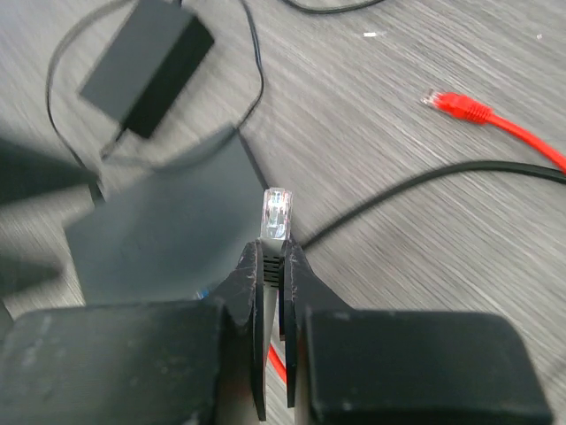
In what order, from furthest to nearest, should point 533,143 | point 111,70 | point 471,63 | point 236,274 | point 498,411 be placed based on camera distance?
1. point 111,70
2. point 471,63
3. point 533,143
4. point 236,274
5. point 498,411

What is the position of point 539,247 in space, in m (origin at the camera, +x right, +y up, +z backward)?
(0.155, -0.021, -0.207)

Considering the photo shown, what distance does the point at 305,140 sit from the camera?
0.26m

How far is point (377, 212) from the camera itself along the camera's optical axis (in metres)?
0.23

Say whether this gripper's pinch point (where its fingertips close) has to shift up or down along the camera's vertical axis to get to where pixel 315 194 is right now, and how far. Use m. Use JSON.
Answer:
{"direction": "up", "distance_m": 0.031}

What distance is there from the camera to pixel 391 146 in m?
0.24

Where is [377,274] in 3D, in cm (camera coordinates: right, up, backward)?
(6.1, -4.1, -22.8)

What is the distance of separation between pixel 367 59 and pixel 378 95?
0.100 feet

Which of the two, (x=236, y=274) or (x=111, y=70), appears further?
(x=111, y=70)

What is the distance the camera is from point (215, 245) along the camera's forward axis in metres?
0.23

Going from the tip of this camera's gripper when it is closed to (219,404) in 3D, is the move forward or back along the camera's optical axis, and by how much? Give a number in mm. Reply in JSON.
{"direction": "back", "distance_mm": 95}

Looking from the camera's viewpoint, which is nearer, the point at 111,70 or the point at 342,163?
the point at 342,163

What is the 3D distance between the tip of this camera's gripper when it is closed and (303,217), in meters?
0.10

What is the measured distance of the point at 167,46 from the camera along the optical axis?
0.26m

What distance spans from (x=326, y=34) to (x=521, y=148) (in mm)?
161

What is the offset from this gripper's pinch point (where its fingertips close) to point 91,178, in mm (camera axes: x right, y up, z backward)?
(-96, 35, -27)

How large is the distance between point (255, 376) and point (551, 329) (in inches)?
7.70

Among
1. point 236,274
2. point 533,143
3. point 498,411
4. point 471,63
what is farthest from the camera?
point 471,63

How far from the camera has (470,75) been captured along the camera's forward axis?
0.23 m

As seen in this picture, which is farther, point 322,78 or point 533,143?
point 322,78

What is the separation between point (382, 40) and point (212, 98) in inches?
5.49

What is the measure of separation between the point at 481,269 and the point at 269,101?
0.19m

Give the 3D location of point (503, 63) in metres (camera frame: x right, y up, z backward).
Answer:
(0.148, 0.100, -0.231)

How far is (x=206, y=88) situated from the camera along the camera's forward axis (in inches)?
11.34

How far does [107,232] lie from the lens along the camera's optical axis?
0.846 feet

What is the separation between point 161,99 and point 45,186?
137 millimetres

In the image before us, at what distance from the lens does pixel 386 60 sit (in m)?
0.25
